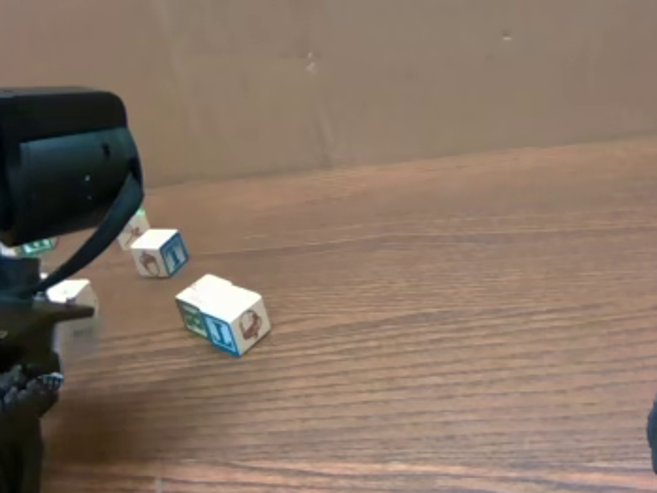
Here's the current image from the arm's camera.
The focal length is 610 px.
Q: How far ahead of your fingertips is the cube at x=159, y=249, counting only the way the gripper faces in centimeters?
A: 36.2
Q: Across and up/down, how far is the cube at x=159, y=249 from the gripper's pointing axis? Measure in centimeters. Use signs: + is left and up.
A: [16.8, -18.6]
